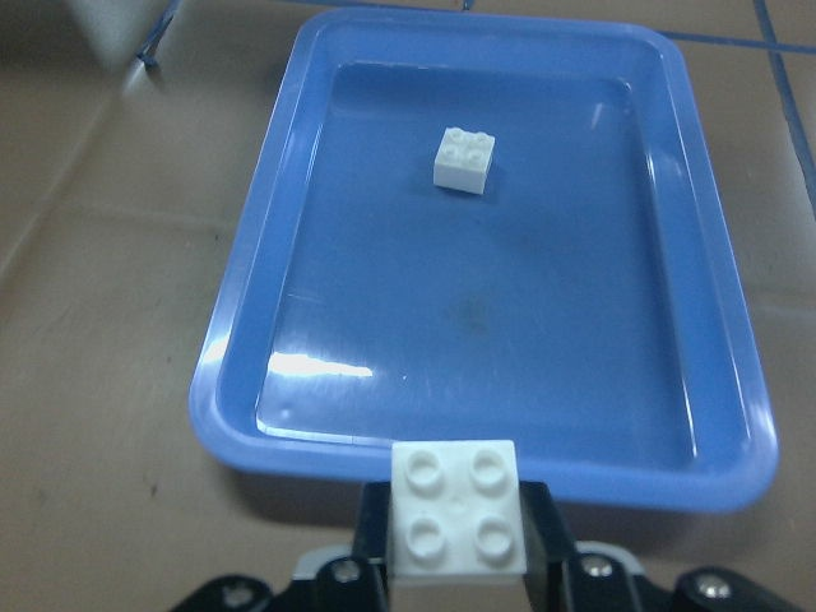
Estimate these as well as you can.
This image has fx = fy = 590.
To centre the blue tray seen at 559,313, which direction would be productive to pan, left or right? -> Right.
Want the blue tray seen at 559,313 farther from the image centre? Push it from which side, left or right? -> Left.
